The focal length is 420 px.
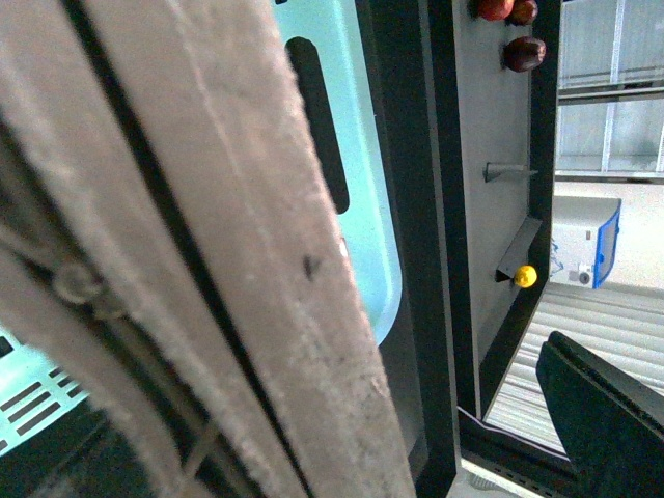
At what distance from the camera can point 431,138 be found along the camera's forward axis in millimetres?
588

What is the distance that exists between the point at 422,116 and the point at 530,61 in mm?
642

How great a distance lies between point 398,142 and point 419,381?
48.7 centimetres

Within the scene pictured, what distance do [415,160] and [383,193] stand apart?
1.140 ft

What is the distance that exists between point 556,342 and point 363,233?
0.210 m

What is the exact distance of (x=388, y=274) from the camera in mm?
296

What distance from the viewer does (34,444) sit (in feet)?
0.228

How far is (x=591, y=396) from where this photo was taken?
0.081m

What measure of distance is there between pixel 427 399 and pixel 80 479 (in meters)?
0.866

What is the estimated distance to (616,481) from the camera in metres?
0.077

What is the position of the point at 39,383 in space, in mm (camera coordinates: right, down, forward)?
(-195, 86, 274)

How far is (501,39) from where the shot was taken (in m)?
1.007

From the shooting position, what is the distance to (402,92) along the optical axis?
57.6cm

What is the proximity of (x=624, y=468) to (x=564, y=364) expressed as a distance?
0.067 feet

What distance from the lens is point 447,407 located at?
2.726 ft

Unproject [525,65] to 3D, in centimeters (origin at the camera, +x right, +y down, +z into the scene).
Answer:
(48.5, -47.3, 102.8)

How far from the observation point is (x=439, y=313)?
0.728 meters

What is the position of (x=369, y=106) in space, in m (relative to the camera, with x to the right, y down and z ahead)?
(0.025, -0.097, 0.271)
